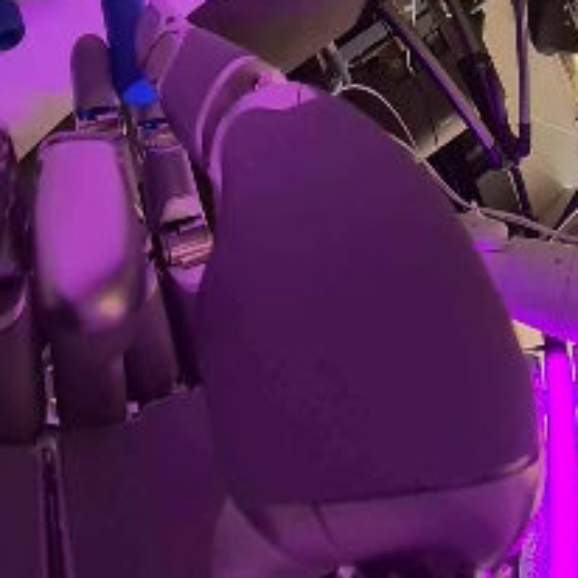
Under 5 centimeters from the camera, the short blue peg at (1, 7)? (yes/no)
No
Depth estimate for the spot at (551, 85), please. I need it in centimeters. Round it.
251 centimeters.
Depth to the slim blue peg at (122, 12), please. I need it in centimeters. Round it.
Depth: 10 centimeters.
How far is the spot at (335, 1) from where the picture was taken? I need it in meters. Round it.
I'd say 0.39 meters.
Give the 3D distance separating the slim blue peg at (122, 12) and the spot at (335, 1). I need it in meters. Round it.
About 0.37 meters, straight-line.
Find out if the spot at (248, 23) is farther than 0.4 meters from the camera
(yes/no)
No
